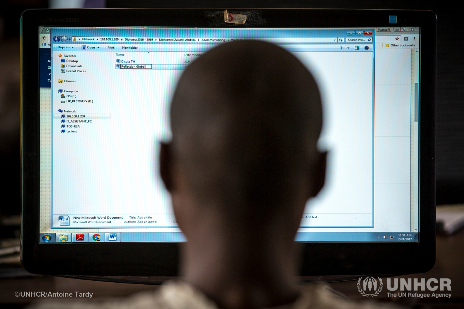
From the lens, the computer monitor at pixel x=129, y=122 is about 0.460 meters away.
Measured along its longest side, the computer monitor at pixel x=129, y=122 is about 0.475 meters.
